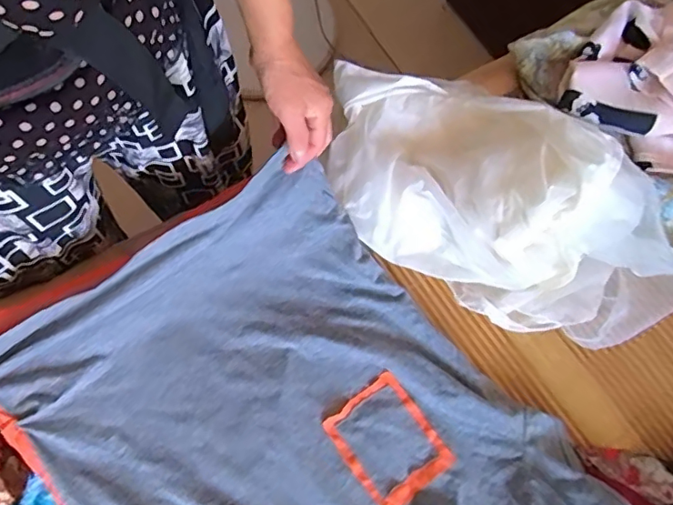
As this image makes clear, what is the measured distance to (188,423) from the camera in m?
0.51

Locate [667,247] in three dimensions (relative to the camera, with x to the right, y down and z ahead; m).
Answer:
(0.333, -0.005, 0.553)

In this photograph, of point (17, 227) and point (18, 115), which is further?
point (17, 227)

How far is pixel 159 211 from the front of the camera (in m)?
0.69

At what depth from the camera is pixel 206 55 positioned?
44.5 centimetres

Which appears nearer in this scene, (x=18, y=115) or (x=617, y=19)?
(x=18, y=115)

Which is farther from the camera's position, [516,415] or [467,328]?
[467,328]

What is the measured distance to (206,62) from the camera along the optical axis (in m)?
0.45

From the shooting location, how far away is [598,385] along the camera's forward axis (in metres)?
0.57

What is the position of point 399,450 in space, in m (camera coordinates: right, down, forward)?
(0.060, 0.189, 0.523)

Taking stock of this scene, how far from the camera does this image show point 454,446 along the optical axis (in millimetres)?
533

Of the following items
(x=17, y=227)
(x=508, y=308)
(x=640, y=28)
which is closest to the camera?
(x=17, y=227)

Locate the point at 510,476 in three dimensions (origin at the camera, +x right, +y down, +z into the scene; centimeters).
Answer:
(16.3, 20.9, 51.7)

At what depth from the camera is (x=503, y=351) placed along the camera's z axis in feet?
1.87

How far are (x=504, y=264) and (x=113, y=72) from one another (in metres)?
0.36

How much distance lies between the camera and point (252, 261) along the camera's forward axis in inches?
21.90

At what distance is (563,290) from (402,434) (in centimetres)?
21.5

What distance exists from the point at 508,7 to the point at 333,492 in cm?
102.1

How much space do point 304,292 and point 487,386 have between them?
8.06 inches

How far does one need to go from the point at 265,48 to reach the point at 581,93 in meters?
0.35

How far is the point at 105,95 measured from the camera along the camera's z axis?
0.32 metres

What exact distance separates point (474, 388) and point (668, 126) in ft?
1.15

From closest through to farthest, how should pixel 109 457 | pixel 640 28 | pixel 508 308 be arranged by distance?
pixel 109 457 < pixel 508 308 < pixel 640 28
